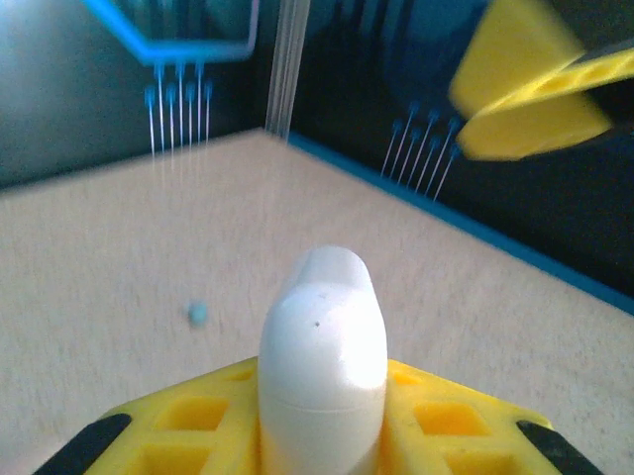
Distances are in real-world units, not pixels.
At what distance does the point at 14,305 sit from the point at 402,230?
1.505 ft

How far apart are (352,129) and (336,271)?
2.271ft

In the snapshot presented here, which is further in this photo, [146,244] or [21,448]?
[146,244]

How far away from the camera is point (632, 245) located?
1.718 ft

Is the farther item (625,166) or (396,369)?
(625,166)

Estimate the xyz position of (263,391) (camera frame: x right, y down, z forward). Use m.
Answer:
(-0.008, 0.023, 0.058)

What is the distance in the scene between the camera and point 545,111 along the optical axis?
0.184 meters

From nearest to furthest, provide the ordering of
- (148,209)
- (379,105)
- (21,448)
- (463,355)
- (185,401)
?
(185,401), (21,448), (463,355), (148,209), (379,105)

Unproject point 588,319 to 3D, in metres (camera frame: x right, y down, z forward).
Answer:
(0.339, 0.102, 0.475)

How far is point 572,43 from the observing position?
4.31 inches

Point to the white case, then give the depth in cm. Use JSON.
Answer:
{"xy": [322, 336], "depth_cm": 5.5}

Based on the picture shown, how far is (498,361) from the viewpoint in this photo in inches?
15.30

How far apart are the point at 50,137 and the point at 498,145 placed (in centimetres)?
53.8

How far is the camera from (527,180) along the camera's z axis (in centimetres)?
57.5

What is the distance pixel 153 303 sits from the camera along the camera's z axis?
36.8 centimetres

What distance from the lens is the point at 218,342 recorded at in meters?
0.346

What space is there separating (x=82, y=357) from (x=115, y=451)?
31.3 cm

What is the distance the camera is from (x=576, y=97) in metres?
0.180
